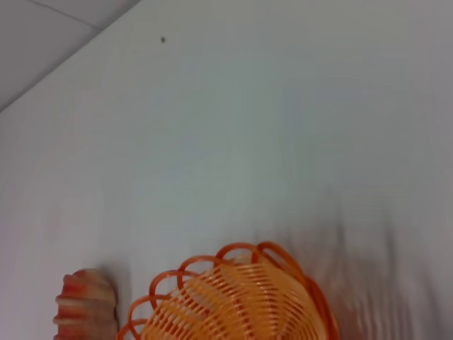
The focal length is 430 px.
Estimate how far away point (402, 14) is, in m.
0.225
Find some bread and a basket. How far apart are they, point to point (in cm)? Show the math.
Bread: pixel (85, 308), depth ~ 34.5 cm
Basket: pixel (241, 305), depth ~ 23.4 cm
Difference in the image plane ~ 12.7 cm
Depth difference = 34.5 - 23.4 = 11.1 cm
Total distance = sqrt(difference in the image plane**2 + depth difference**2) = sqrt(12.7**2 + 11.1**2) = 16.9 cm
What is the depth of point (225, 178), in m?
0.300
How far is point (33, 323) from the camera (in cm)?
47.8
